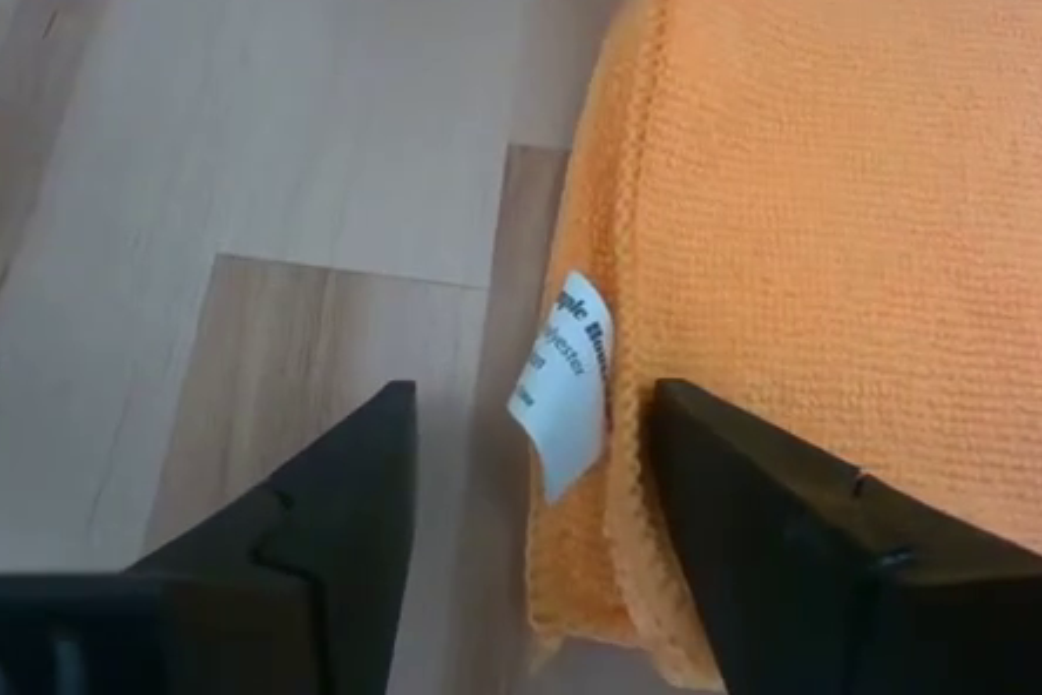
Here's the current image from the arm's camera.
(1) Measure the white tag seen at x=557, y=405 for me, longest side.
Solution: 2.9 centimeters.
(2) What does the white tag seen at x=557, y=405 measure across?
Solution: 1.1 centimeters.
